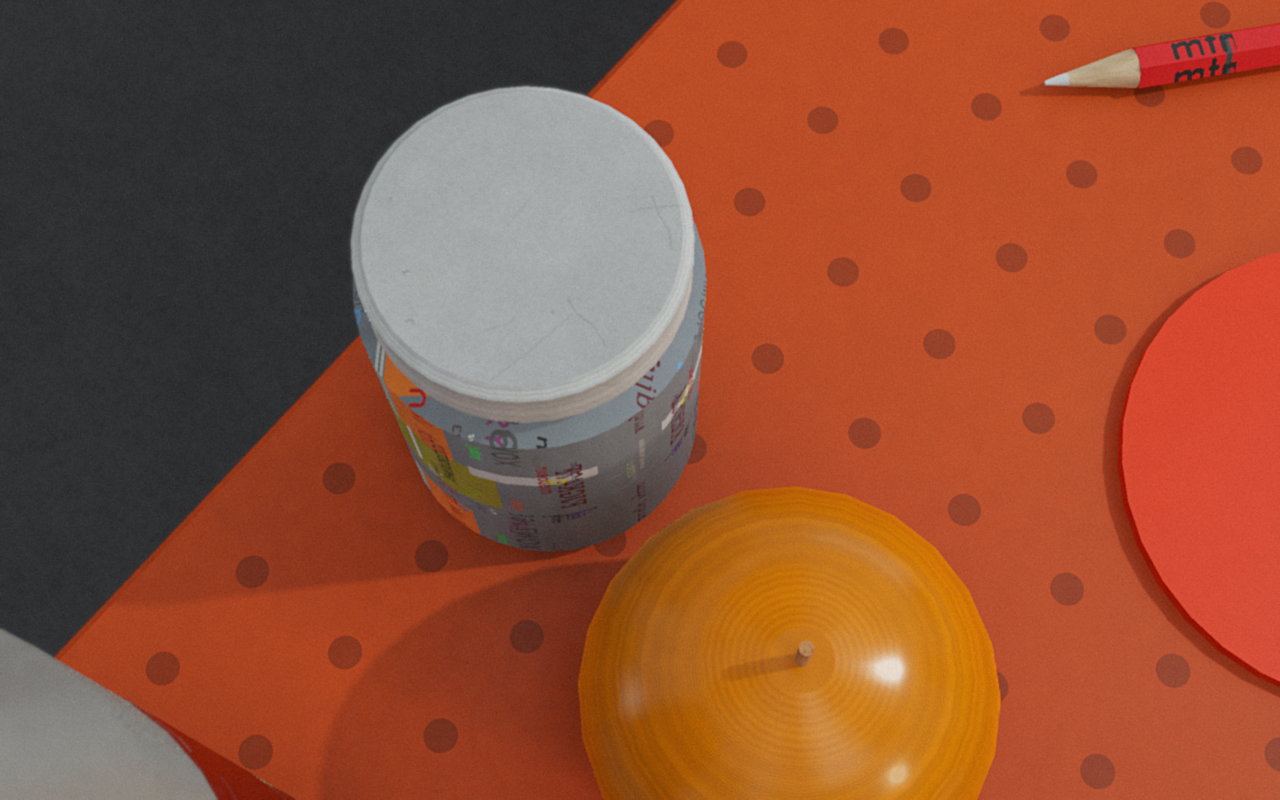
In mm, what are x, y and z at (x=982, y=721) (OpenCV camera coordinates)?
(61, 57, 320)

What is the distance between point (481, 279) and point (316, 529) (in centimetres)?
11.0

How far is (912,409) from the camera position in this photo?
398mm

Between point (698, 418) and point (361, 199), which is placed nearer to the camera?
point (361, 199)

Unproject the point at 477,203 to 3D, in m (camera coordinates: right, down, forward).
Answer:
(-0.028, -0.033, 0.305)

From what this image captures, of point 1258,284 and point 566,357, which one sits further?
point 1258,284

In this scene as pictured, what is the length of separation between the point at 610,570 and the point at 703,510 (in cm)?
5.7

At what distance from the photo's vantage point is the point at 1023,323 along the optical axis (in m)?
0.404

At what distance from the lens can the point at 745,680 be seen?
30.6 cm

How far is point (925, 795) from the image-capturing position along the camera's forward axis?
311 mm

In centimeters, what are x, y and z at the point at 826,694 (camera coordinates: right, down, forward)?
(3.2, 5.0, 30.5)

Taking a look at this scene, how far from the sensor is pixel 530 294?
0.300 meters

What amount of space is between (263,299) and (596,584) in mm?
982

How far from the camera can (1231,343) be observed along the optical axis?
1.304ft

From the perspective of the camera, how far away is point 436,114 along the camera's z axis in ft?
1.022

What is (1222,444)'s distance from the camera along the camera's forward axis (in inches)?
15.36

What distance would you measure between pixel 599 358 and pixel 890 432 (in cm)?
11.8

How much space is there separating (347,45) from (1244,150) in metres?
1.063

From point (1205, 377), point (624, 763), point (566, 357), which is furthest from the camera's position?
point (1205, 377)

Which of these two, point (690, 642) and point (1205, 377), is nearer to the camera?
point (690, 642)

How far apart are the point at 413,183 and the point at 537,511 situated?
76 mm

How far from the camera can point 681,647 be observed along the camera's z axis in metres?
0.312

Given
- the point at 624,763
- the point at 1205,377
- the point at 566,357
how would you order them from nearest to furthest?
the point at 566,357 → the point at 624,763 → the point at 1205,377
